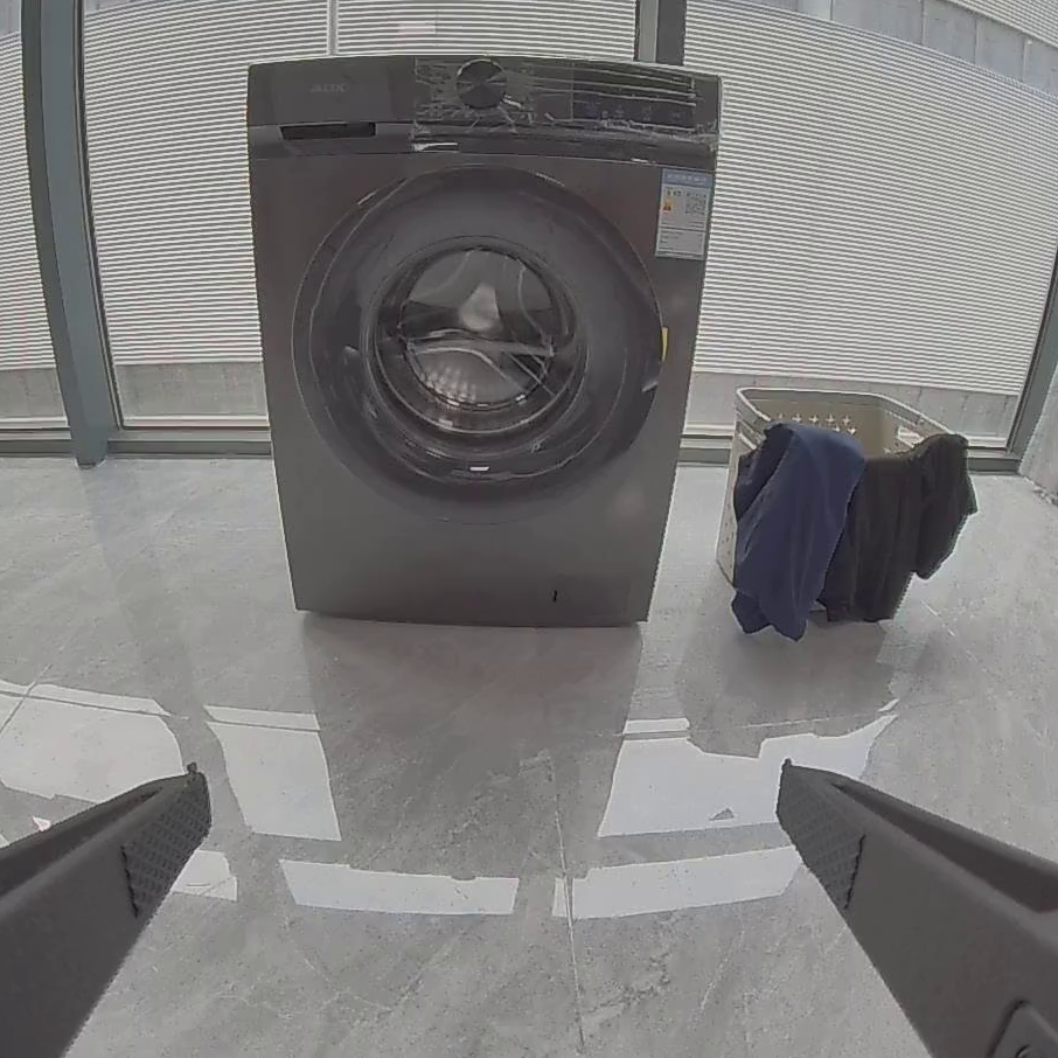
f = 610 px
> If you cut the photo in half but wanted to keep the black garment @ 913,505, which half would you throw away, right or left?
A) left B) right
A
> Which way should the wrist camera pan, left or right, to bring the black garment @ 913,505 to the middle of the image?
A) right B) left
A
